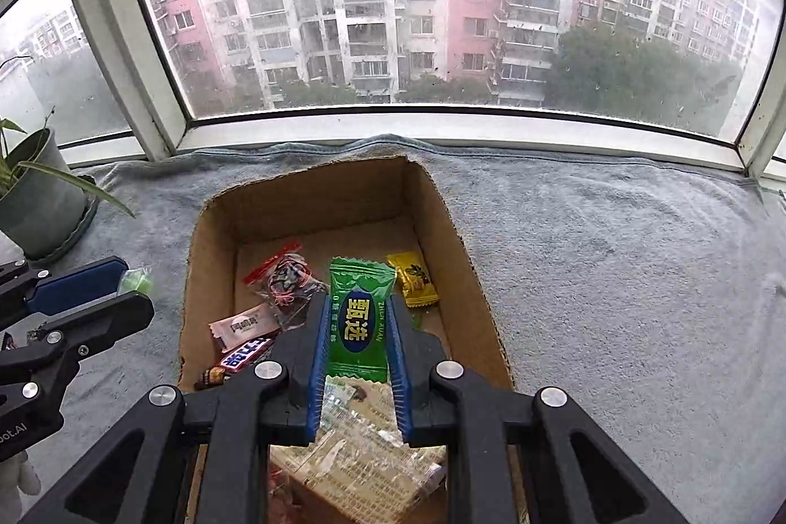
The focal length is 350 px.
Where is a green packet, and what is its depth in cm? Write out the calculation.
Pixel: (362, 286)
Opposite edges: (354, 377), (363, 260)
Size in pixels = sqrt((363 - 354)^2 + (377 - 260)^2) = 117 px
True size: about 4.3 cm
Depth = focal length * true size / size in pixels = 350 * 4.3 / 117 = 12.9 cm
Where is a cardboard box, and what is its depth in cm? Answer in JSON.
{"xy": [368, 209], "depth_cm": 28.4}
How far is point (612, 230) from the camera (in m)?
0.259
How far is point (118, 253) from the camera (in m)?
0.307
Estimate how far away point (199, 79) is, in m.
0.358
